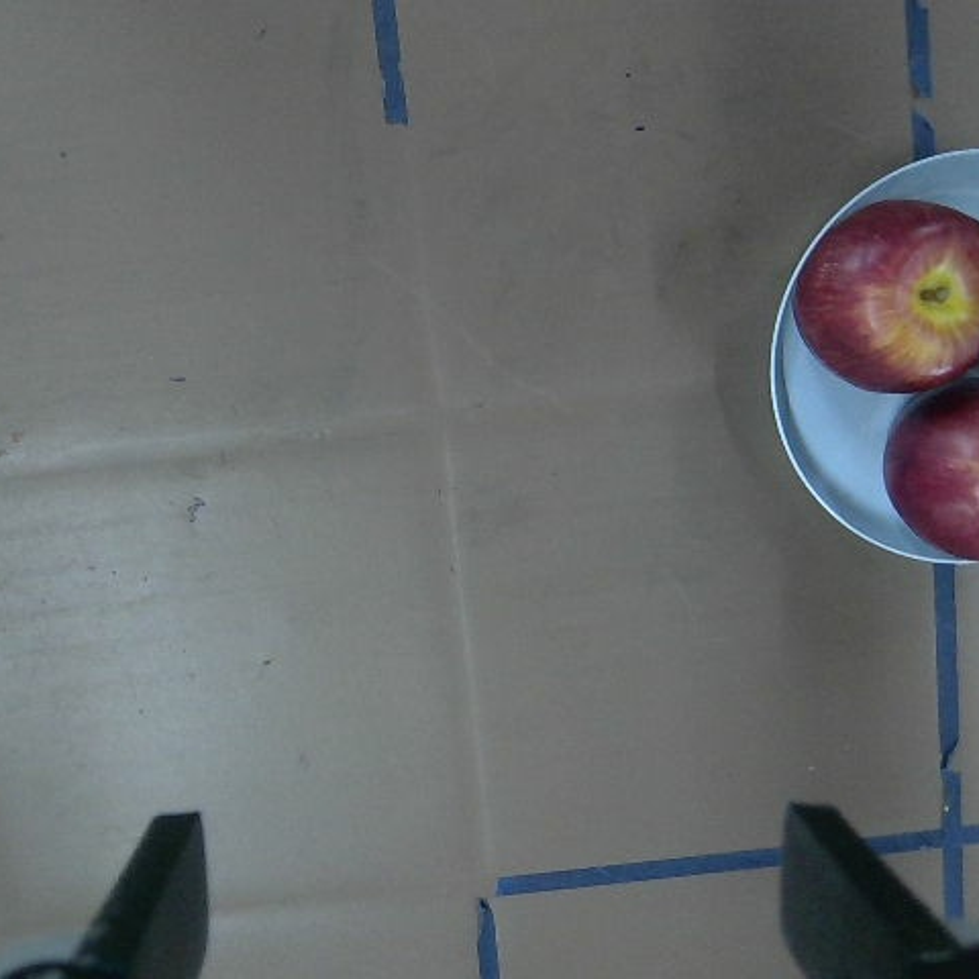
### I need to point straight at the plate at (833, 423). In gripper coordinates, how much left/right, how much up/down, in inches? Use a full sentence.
In the end effector's frame, pointing the fingers straight at the plate at (833, 423) calls for a shift of 7.1 inches to the right and 2.5 inches up.

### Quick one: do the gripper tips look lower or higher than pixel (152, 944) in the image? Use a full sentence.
In the image, the gripper tips appear higher than pixel (152, 944).

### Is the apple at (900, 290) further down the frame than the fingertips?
No.

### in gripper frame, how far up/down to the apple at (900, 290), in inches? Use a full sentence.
The up/down offset of the apple at (900, 290) from the tool axis, in the gripper's frame, is 4.6 inches up.

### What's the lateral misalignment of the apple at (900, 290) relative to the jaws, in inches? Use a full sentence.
The lateral shift required before the jaws line up with the apple at (900, 290) is 6.9 inches to the right.

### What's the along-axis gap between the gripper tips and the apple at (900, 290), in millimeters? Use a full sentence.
Ignoring sideways offset, the apple at (900, 290) is ahead of the fingertips along the tool axis by 217 millimeters.

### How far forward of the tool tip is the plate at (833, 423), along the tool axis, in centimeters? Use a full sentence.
Only counting the approach direction, the plate at (833, 423) is forward of the fingertip plane by 28.4 centimeters.

